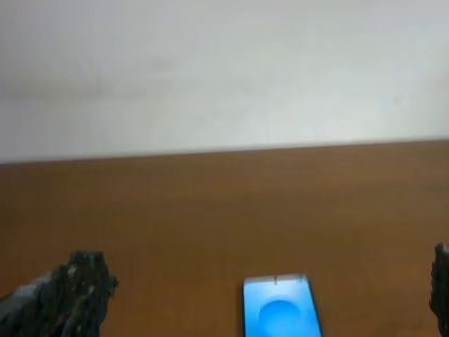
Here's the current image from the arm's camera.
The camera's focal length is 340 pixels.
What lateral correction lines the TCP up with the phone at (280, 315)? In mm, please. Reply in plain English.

8 millimeters right, roughly.

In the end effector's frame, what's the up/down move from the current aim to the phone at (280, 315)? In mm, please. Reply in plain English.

A correction of 235 millimeters down.

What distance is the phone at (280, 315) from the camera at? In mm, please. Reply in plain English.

Depth: 348 millimeters.

